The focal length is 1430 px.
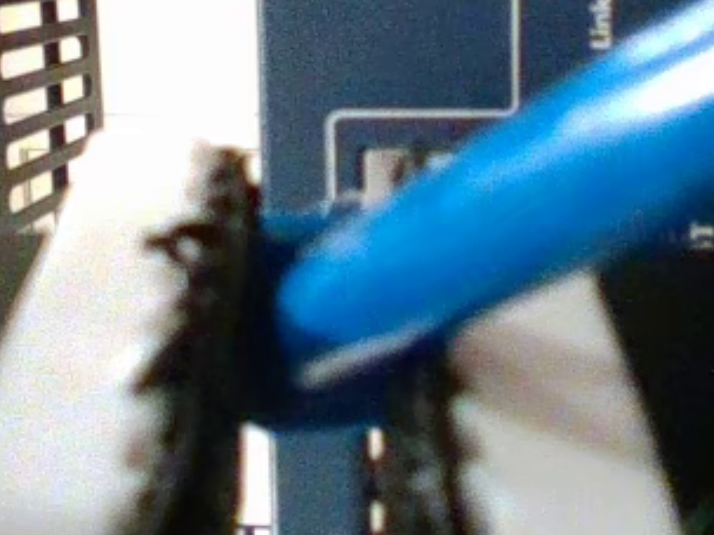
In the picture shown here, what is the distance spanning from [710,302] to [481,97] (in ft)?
0.14

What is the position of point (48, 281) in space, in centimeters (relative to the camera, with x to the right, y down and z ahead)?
(-1.8, 0.1, 8.5)

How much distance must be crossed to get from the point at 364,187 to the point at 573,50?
22mm

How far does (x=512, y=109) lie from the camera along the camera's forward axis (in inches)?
4.79

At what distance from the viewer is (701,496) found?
6.8 cm

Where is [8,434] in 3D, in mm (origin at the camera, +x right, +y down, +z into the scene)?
(-17, 8, 72)

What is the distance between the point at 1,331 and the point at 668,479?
37 mm

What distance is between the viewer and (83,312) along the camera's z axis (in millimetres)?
82

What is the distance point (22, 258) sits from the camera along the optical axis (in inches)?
3.46

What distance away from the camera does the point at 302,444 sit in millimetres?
132

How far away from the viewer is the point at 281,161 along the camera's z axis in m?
0.12

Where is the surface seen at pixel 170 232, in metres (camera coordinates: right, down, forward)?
(-0.012, -0.002, 0.090)

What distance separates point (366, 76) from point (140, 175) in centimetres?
3.1

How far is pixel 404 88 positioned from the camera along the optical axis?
122 mm

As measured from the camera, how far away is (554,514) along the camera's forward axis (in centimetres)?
6.7

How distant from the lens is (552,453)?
0.234 feet
